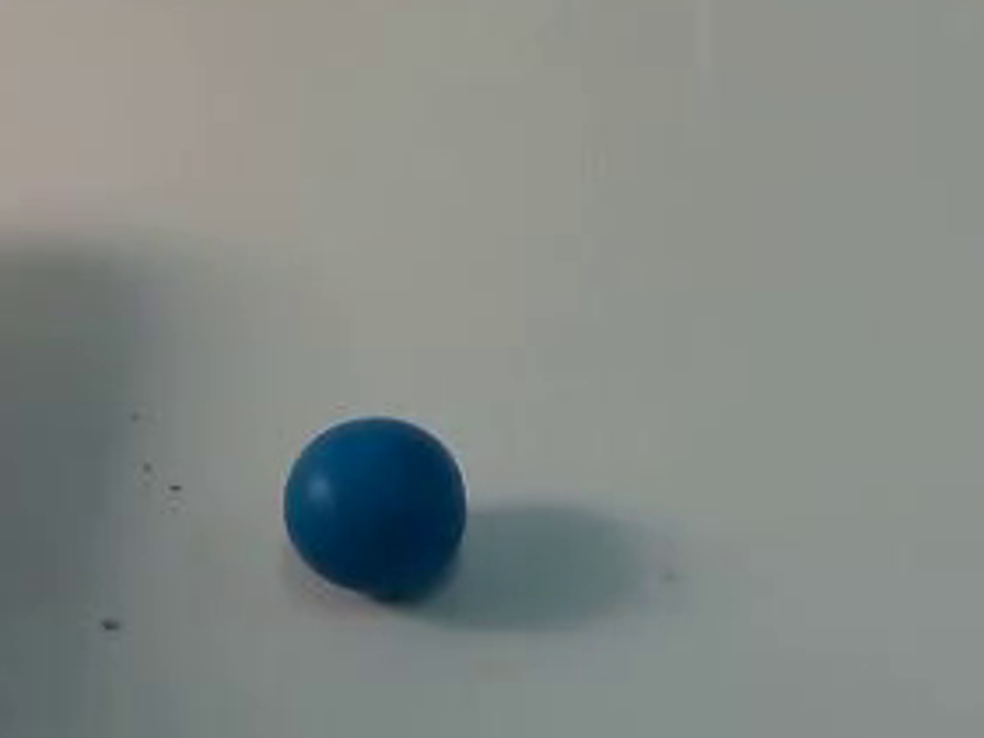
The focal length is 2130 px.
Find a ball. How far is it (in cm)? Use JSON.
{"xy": [376, 505], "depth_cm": 49.2}
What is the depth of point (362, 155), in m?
0.645
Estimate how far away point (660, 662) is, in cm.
50.7
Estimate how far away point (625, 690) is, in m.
0.502
